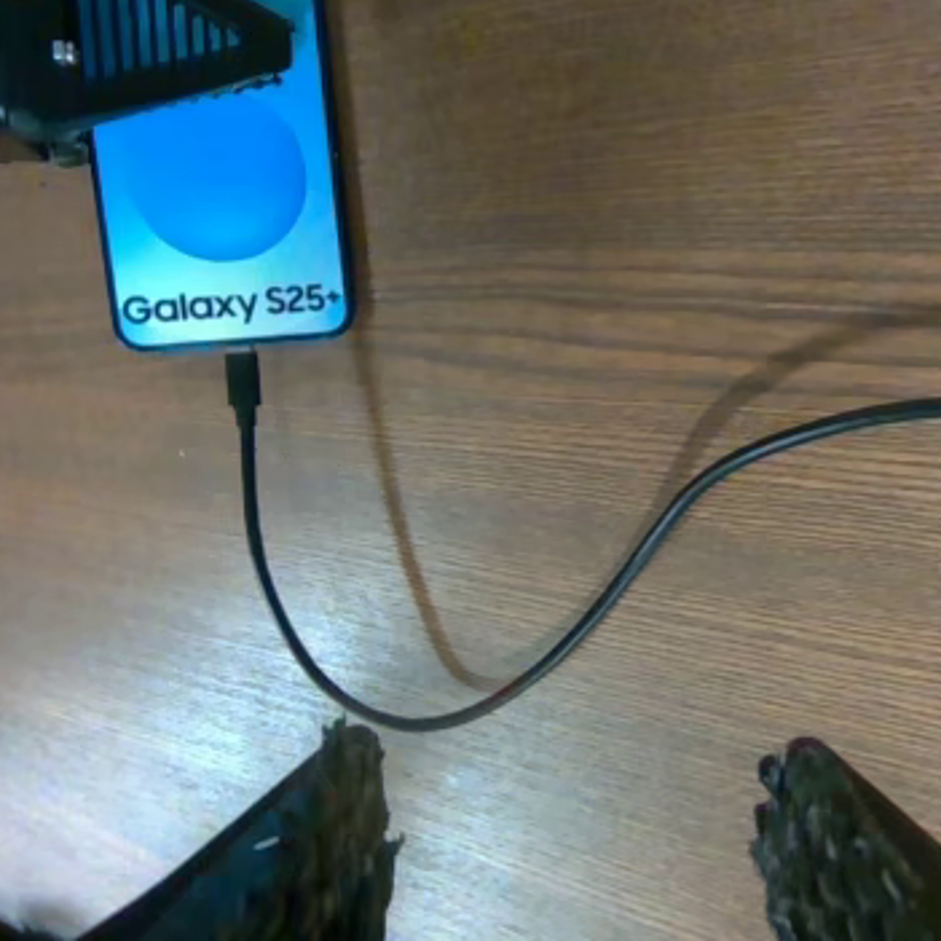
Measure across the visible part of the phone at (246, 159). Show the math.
True span ≈ 8.1 cm
Opposite edges: (94, 175), (337, 151)
Apparent span = sqrt((337 - 94)^2 + (175 - 151)^2) = 244 px
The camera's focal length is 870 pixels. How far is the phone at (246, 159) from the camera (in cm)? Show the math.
Distance from the camera = focal length * true span / apparent span = 870 * 8.1 / 244 = 28.9 cm
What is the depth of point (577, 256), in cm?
25.9
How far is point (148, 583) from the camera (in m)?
0.38
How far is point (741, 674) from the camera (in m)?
0.25
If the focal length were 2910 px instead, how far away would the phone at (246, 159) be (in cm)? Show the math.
Distance from the camera = focal length * true span / apparent span = 2910 * 8.1 / 244 = 96.6 cm
